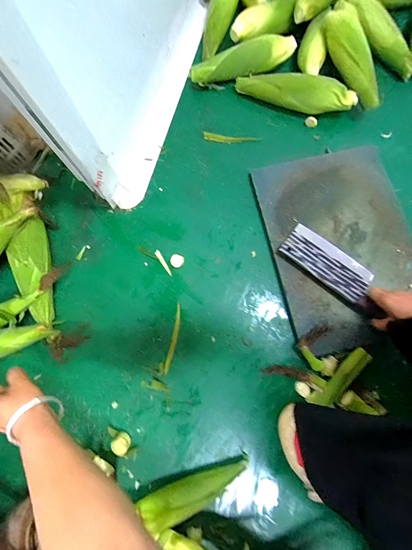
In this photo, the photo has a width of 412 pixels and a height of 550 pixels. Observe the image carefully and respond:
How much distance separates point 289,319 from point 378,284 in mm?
209

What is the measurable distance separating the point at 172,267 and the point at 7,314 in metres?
0.327

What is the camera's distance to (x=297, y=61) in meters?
0.636

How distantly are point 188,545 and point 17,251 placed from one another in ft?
1.987

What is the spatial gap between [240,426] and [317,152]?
26.25 inches

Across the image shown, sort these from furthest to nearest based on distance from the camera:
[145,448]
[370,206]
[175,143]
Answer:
[175,143], [370,206], [145,448]

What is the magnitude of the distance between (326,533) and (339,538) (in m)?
0.022

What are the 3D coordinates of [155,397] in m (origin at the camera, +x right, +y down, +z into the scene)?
(-0.100, 0.245, 0.498)

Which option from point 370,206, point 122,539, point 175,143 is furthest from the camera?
point 175,143

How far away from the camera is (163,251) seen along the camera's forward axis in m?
0.563

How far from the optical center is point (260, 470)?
473 mm

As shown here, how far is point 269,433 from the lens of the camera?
1.593 ft

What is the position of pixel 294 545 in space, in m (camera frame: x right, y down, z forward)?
(0.160, 0.486, 0.449)

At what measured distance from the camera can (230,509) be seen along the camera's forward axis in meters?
0.456

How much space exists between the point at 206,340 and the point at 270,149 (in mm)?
496

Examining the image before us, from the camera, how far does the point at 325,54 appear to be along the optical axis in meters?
0.613

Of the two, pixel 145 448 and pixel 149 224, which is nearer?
pixel 145 448

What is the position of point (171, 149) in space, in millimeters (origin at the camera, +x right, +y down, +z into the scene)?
(-86, -313, 621)

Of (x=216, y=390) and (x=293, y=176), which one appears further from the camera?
(x=293, y=176)

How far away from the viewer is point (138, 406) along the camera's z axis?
496 mm

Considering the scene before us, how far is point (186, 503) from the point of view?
0.429 m

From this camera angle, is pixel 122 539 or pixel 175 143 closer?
pixel 122 539

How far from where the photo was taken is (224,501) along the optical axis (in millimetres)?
457
